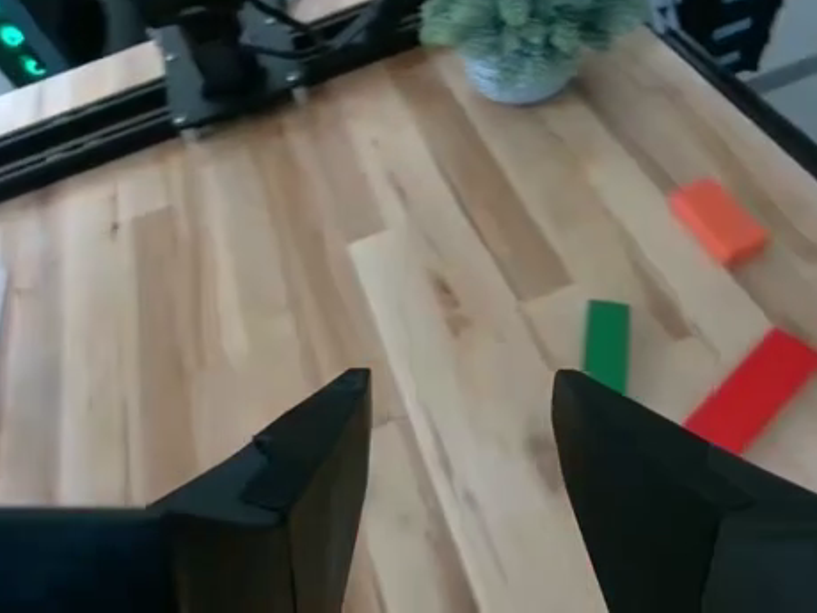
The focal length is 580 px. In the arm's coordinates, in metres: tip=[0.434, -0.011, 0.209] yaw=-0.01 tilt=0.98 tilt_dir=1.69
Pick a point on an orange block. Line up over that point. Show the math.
Orange block: at (718, 219)
Spot straight below the gripper: (528, 586)
Offset right in the picture ≈ 0.143 m
Offset up in the picture ≈ 0.203 m
Picture right, in the arm's axes = (cos(yaw), sin(yaw)) = (cos(-0.01), sin(-0.01)) = (1.000, -0.010)
Picture up, in the arm's axes = (-sin(yaw), cos(yaw)) = (0.010, 1.000)
Move = offset right × picture right + offset up × picture up = 0.143 × (1.000, -0.010) + 0.203 × (0.010, 1.000) = (0.145, 0.202) m
Target = tip + move = (0.434, -0.011) + (0.145, 0.202) = (0.579, 0.191) m
Distance to move = √(0.145² + 0.202²) = 0.249 m
Lined up before the move (within 0.02 m)? 0.249 ≥ 0.02, so no
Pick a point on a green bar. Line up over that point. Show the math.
Green bar: at (606, 345)
Spot straight below the gripper: (528, 586)
Offset right in the picture ≈ 0.059 m
Offset up in the picture ≈ 0.122 m
Picture right, in the arm's axes = (cos(yaw), sin(yaw)) = (cos(-0.01), sin(-0.01)) = (1.000, -0.010)
Picture up, in the arm's axes = (-sin(yaw), cos(yaw)) = (0.010, 1.000)
Move = offset right × picture right + offset up × picture up = 0.059 × (1.000, -0.010) + 0.122 × (0.010, 1.000) = (0.060, 0.121) m
Target = tip + move = (0.434, -0.011) + (0.060, 0.121) = (0.494, 0.110) m
Distance to move = √(0.060² + 0.121²) = 0.135 m
Lined up before the move (within 0.02 m)? 0.135 ≥ 0.02, so no
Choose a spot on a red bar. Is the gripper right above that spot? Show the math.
Red bar: at (753, 386)
Spot straight below the gripper: (528, 586)
Offset right in the picture ≈ 0.129 m
Offset up in the picture ≈ 0.089 m
Picture right, in the arm's axes = (cos(yaw), sin(yaw)) = (cos(-0.01), sin(-0.01)) = (1.000, -0.010)
Picture up, in the arm's axes = (-sin(yaw), cos(yaw)) = (0.010, 1.000)
Move = offset right × picture right + offset up × picture up = 0.129 × (1.000, -0.010) + 0.089 × (0.010, 1.000) = (0.130, 0.088) m
Target = tip + move = (0.434, -0.011) + (0.130, 0.088) = (0.564, 0.077) m
Distance to move = √(0.130² + 0.088²) = 0.157 m
Lined up (within 0.02 m)? 0.157 ≥ 0.02, so no
